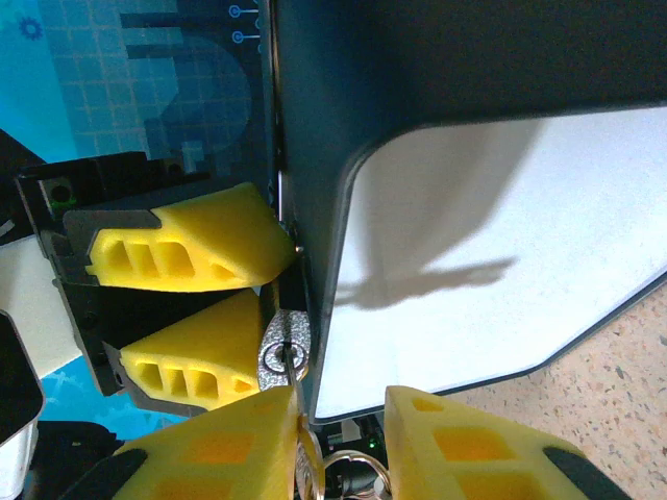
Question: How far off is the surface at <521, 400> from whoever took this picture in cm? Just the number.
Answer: 23.5

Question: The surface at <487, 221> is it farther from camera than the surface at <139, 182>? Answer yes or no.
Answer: no

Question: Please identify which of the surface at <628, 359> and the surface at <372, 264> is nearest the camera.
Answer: surface at <372, 264>

